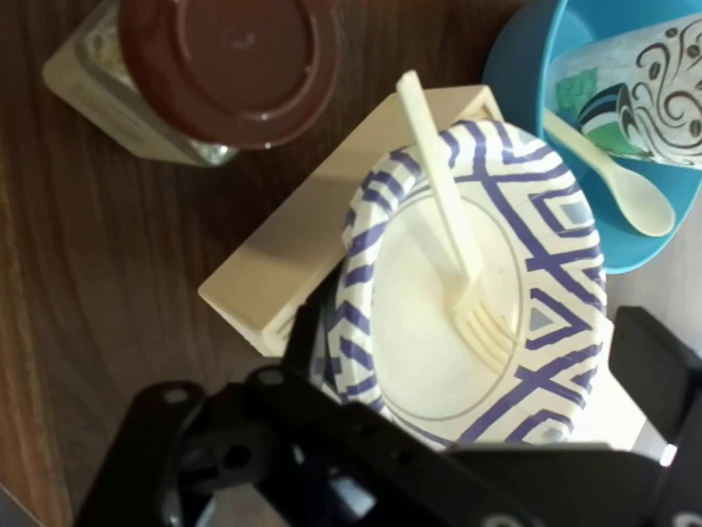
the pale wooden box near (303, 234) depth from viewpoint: 20.4 cm
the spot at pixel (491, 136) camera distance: 20.0 cm
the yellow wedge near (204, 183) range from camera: not in frame
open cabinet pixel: not visible
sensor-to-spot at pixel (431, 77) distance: 26.9 cm
